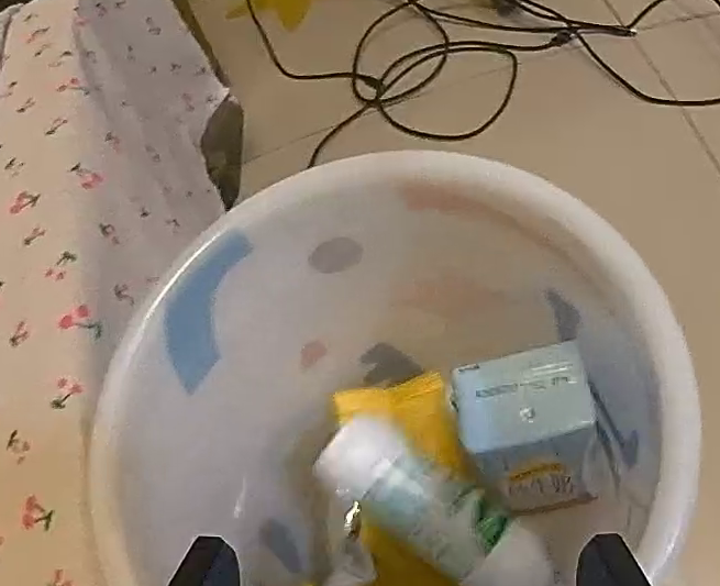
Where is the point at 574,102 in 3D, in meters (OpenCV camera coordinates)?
(0.198, -0.183, 0.601)

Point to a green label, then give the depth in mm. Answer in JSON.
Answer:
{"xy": [429, 521], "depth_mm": 252}

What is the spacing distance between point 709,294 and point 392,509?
13.87 inches

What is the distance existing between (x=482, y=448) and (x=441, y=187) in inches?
3.59

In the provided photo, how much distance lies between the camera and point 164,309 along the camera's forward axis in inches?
8.98

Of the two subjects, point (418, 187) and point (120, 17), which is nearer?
point (418, 187)

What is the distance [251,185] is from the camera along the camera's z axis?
0.673 m

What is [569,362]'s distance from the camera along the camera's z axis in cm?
23.3

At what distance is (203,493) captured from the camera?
0.798 feet

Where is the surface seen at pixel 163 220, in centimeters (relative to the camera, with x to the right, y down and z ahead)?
(-9.9, -3.8, 33.2)

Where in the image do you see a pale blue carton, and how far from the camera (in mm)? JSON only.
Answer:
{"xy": [521, 423], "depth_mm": 229}

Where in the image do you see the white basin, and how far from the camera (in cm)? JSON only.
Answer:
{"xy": [669, 373], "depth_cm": 16.2}

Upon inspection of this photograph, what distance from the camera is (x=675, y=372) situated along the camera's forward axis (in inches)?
6.35

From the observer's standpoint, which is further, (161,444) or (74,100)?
(74,100)

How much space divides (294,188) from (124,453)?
10.6cm

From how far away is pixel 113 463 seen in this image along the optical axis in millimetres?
206

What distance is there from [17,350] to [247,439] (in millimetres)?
104

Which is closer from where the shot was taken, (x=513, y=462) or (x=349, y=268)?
(x=513, y=462)

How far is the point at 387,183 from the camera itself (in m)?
0.226

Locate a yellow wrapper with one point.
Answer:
(394, 405)

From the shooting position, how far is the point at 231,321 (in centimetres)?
25.4
